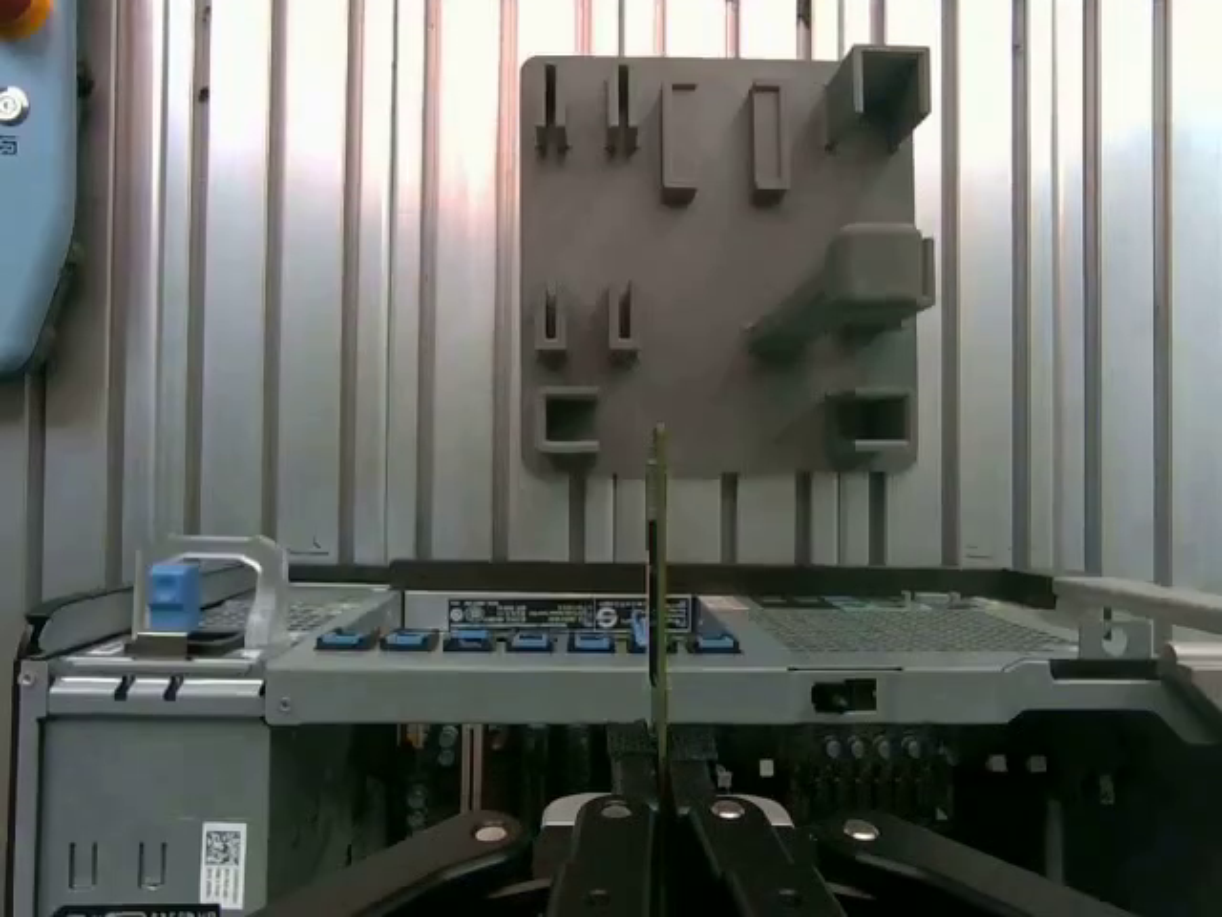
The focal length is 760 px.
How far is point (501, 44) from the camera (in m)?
0.398
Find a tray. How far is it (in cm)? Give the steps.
Pixel: (716, 268)
Edge pixels: (725, 60), (728, 475)
Apparent span = √((728 - 725)² + (475 - 60)²) = 415 px
Actual span ≈ 21.7 cm
Distance = focal length × actual span / apparent span = 760 × 21.7 / 415 = 39.7 cm
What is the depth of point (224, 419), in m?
0.385
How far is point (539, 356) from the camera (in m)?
0.387
